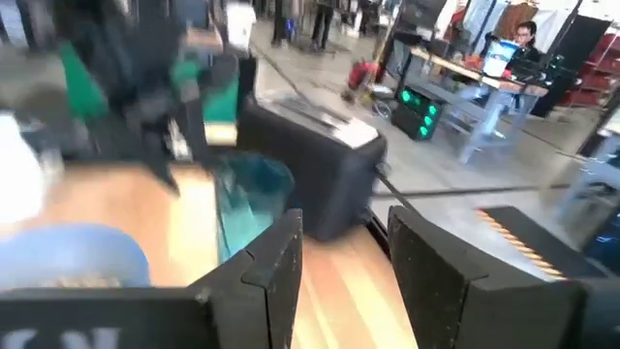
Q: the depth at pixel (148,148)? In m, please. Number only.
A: 0.27
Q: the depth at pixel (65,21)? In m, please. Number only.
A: 0.24
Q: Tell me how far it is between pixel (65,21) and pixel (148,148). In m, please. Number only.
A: 0.11
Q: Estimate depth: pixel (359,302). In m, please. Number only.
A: 0.43
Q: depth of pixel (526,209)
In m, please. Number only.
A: 2.56
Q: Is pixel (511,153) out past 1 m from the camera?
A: yes
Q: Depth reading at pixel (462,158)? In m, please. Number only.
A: 3.17
